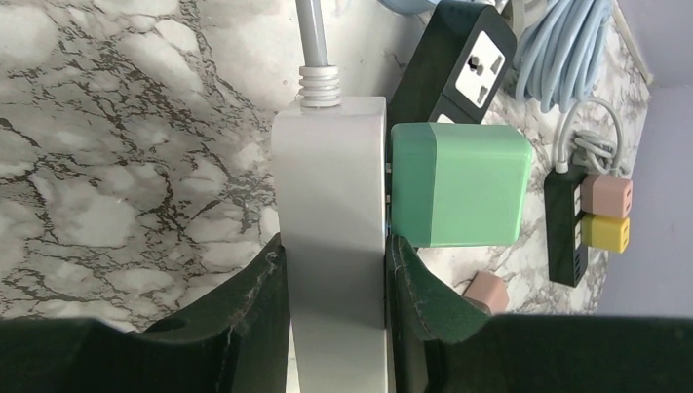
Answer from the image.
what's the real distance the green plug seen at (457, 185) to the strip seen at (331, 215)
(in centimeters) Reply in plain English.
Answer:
Going straight from the green plug seen at (457, 185) to the strip seen at (331, 215) covers 4.6 cm.
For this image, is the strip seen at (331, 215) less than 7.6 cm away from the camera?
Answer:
no
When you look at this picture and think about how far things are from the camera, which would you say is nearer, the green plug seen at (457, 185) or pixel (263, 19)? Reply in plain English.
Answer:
Of pixel (263, 19) and the green plug seen at (457, 185), the one nearer the lens is the green plug seen at (457, 185).
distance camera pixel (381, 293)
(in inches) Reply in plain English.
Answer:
Pixel (381, 293) lies at roughly 5.2 in from the camera.
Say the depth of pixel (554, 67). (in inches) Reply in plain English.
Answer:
The estimated depth of pixel (554, 67) from the camera is 12.4 in.
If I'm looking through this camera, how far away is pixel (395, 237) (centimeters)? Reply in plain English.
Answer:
The range from the camera to pixel (395, 237) is 13.8 cm.
